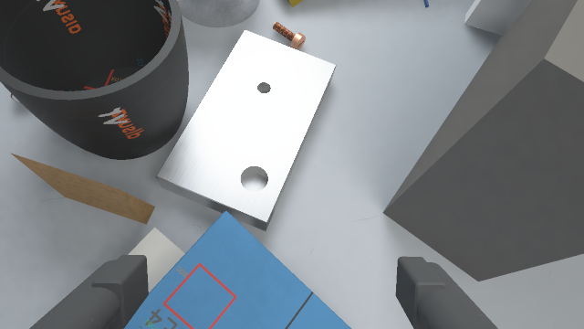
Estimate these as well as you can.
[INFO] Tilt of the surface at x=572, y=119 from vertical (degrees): 0
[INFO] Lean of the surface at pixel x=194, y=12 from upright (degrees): 2
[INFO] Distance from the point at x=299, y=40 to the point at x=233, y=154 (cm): 10.3
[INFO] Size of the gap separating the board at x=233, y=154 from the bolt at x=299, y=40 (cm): 1.1
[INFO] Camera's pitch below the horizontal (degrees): 65
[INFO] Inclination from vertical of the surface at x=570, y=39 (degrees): 90
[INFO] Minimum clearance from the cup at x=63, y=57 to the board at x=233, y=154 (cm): 0.5
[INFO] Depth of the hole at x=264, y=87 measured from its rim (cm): 0.9
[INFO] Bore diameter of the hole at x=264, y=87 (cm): 0.9
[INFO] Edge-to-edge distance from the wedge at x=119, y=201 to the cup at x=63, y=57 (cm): 1.7
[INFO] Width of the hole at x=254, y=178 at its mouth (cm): 1.6
